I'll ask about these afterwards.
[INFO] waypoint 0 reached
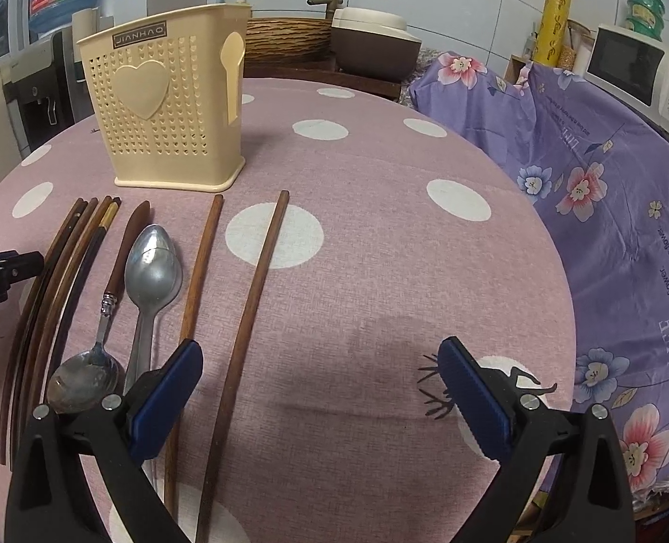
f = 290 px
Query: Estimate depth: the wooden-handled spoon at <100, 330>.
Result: 5.1 inches
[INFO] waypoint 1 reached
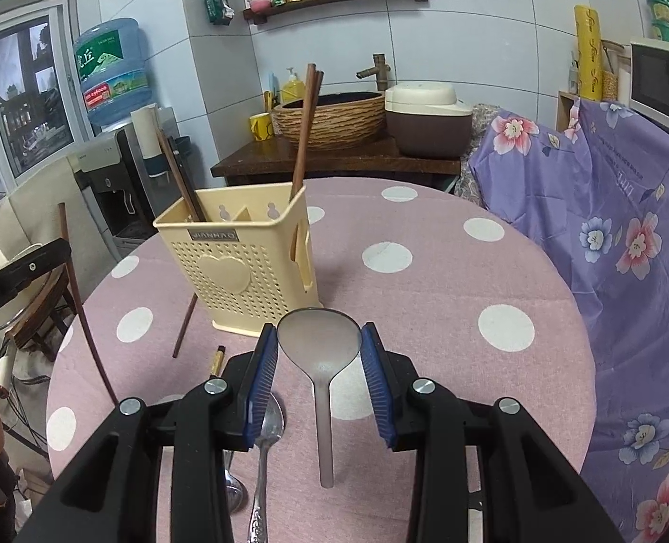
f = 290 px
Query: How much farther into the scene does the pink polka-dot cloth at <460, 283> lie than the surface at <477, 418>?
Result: 11.1 inches
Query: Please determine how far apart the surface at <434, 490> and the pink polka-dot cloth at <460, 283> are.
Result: 13.3 inches
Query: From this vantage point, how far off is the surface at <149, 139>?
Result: 27.4 inches
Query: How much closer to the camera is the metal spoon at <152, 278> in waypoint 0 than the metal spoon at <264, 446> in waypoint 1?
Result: 2.8 inches
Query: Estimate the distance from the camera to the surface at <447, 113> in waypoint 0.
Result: 23.9 inches
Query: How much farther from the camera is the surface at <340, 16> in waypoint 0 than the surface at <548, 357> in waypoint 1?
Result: 10.6 inches
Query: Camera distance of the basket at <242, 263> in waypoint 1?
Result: 9.6 inches
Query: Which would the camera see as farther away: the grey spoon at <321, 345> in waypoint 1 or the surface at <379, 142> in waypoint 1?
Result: the surface at <379, 142> in waypoint 1
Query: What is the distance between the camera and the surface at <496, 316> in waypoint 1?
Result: 11.7 inches
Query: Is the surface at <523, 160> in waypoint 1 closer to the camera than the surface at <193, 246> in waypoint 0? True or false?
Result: false
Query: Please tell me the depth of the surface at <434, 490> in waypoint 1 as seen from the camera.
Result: 1.7 inches
